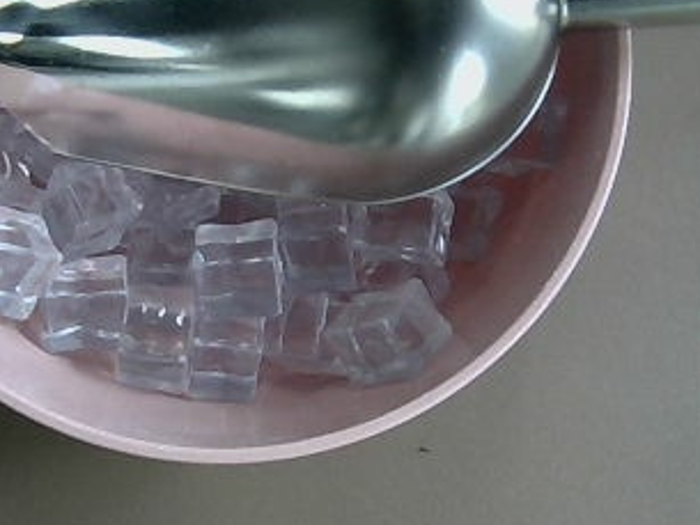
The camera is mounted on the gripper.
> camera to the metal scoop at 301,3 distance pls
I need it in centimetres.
approx. 25.1 centimetres
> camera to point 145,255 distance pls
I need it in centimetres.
approx. 29.5 centimetres
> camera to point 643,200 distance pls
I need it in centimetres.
approx. 36.8 centimetres
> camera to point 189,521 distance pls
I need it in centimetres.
approx. 33.9 centimetres
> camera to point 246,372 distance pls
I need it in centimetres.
approx. 29.8 centimetres
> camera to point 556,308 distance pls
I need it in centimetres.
approx. 36.0 centimetres
